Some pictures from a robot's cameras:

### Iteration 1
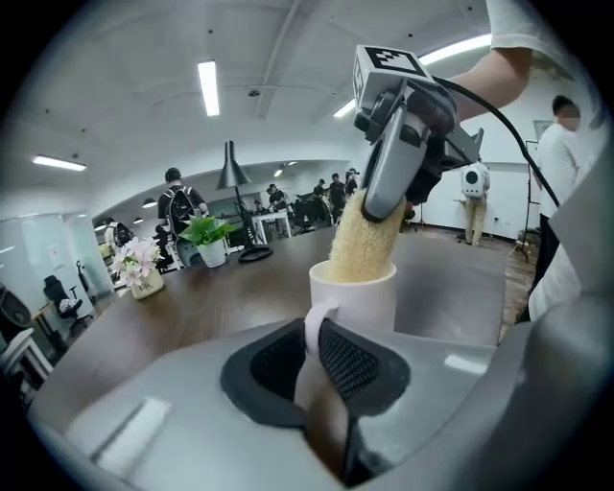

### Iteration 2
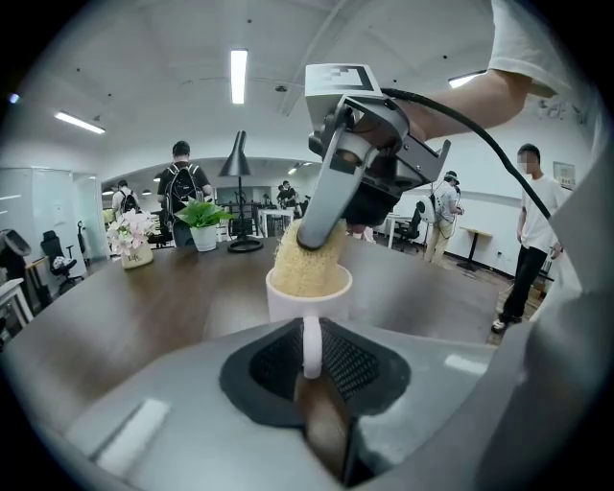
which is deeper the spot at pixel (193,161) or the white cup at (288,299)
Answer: spot at pixel (193,161)
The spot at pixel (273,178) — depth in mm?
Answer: 4133
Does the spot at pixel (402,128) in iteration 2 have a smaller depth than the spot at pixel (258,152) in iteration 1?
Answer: yes
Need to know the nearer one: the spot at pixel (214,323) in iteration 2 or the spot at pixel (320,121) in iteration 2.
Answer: spot at pixel (320,121) in iteration 2
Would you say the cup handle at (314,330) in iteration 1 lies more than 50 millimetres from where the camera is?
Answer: yes
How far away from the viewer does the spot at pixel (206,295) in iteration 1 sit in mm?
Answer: 307
